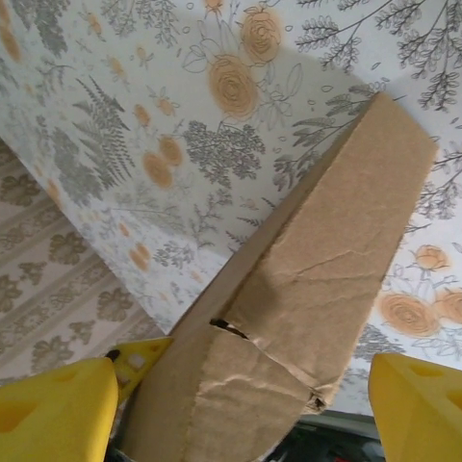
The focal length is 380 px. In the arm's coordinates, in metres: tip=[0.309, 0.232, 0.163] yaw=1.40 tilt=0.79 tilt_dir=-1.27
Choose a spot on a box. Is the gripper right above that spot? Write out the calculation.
Box: pixel (313, 289)
Spot straight below the gripper: (316, 292)
Offset right in the image ≈ -0.002 m
Offset up in the image ≈ -0.003 m
Image right, in the arm's axes = (cos(yaw), sin(yaw)) = (cos(1.40), sin(1.40)) = (0.170, 0.985)
Image up, in the arm's axes = (-sin(yaw), cos(yaw)) = (-0.985, 0.170)
Move = offset right × image right + offset up × image up = -0.002 × (0.170, 0.985) + (-0.003) × (-0.985, 0.170) = (0.003, -0.002) m
New position = tip + move = (0.309, 0.232) + (0.003, -0.002) = (0.312, 0.230) m
Distance to move = √(0.003² + (-0.002)²) = 0.004 m
Lined up (within 0.02 m)? 0.004 < 0.02, so yes
